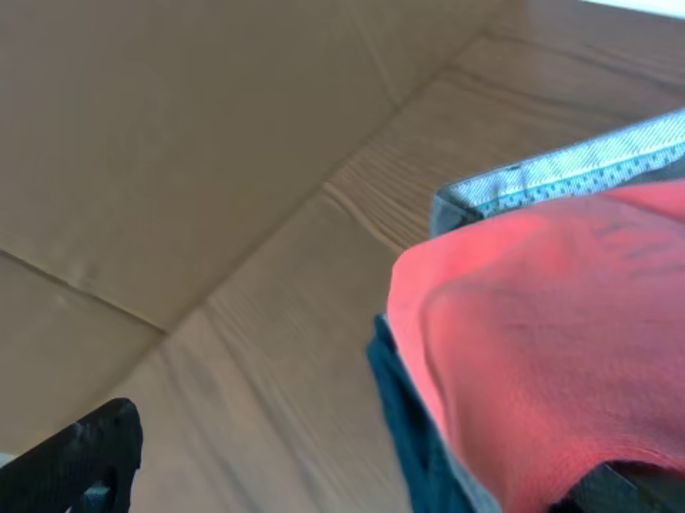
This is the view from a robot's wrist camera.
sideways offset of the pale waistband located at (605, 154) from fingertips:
right by 7.2 in
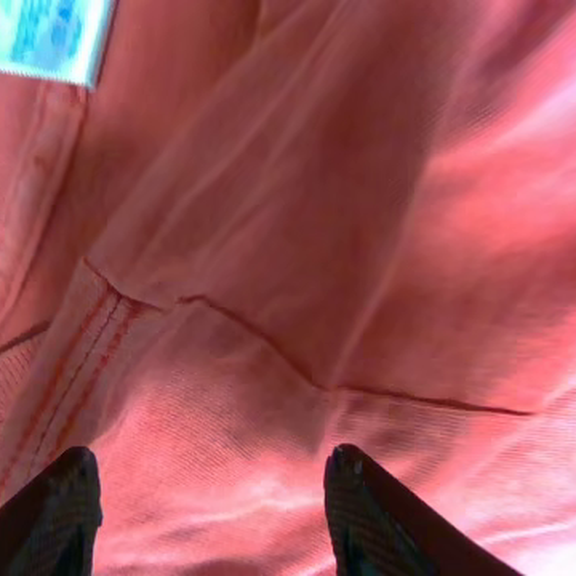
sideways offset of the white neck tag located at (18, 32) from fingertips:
left by 1.4 in
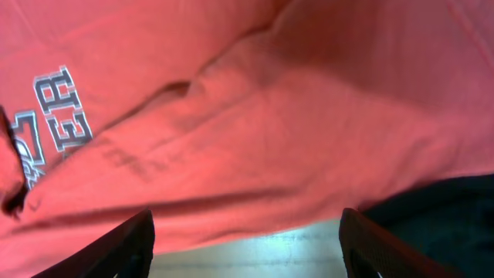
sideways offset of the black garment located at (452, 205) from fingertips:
right by 5.2 in
